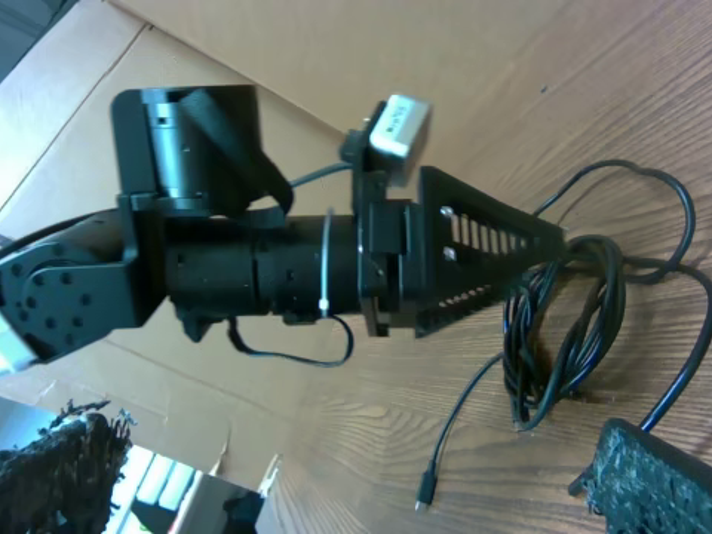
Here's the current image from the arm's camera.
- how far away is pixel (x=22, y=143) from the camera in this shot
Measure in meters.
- The camera is separated from pixel (x=22, y=143) by 0.969 meters.
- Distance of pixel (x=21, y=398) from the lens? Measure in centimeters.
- Looking through the camera, pixel (x=21, y=398) is about 84.3 centimeters away.
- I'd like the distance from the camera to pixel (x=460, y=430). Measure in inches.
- The estimated depth of pixel (x=460, y=430) from the camera is 16.1 inches.
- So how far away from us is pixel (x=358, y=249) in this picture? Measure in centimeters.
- Pixel (x=358, y=249) sits 24.7 centimeters from the camera.
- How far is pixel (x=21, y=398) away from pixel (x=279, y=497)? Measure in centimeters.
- The estimated distance from pixel (x=279, y=497) to pixel (x=21, y=398) is 48.2 centimeters.
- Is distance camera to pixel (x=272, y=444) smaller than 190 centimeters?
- yes
